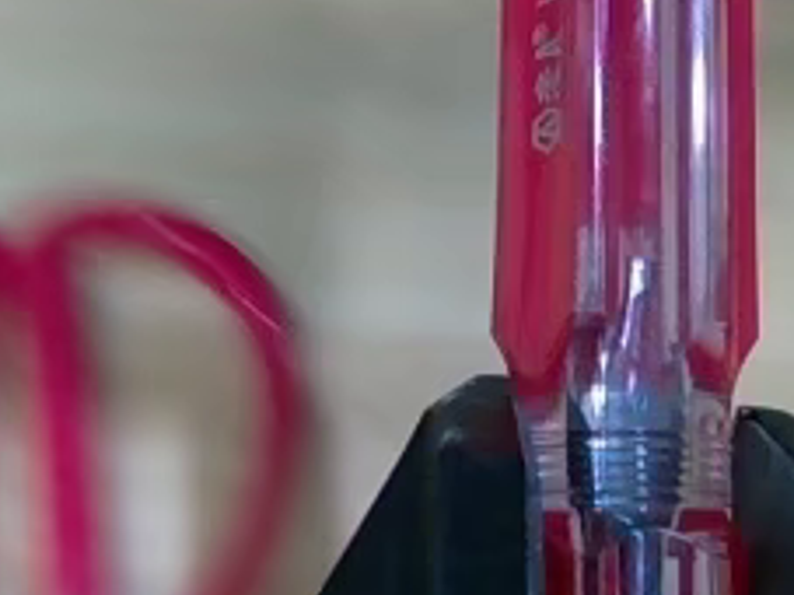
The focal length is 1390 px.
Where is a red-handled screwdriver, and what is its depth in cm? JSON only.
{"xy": [624, 92], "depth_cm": 12.0}
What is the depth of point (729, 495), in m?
0.116
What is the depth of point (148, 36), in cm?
25.0
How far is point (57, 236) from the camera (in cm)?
22.6
